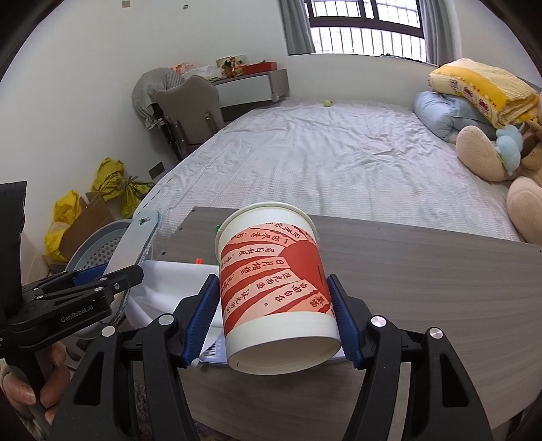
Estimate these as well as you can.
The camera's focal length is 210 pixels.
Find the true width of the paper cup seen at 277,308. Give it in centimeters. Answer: 5.2 cm
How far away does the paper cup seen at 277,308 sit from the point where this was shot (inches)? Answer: 3.1 in
